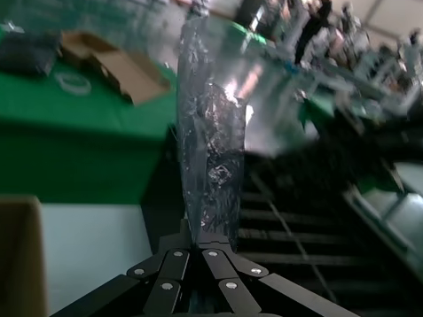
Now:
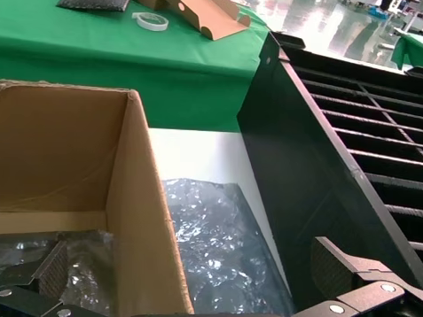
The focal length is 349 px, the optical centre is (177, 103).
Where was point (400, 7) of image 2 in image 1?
[311, 64]
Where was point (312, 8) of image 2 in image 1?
[237, 59]
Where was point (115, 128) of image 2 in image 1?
[17, 231]
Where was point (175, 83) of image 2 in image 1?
[92, 149]
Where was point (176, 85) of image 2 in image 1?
[93, 150]
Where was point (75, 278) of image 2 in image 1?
out of view
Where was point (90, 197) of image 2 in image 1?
out of view
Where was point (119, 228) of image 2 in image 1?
out of view
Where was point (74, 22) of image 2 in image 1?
out of view
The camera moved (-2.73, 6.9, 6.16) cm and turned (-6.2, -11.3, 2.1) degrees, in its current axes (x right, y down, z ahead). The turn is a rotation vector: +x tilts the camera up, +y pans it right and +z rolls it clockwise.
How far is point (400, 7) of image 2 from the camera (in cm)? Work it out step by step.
Same point in image 1: (311, 64)
Lens distortion: small
With the camera's turn undone = (311, 64) rotated by (6.2, 11.3, -2.1) degrees = (399, 12)
Shift in y = 12 − 7 = 5 px, too small to triangulate
Estimated depth ≈ 579.9 cm
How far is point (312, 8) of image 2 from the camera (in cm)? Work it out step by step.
Same point in image 1: (237, 59)
Lens distortion: small
With the camera's turn undone = (237, 59) rotated by (6.2, 11.3, -2.1) degrees = (311, 13)
Shift in y = 13 − 8 = 5 px, too small to triangulate
Estimated depth ≈ 529.3 cm
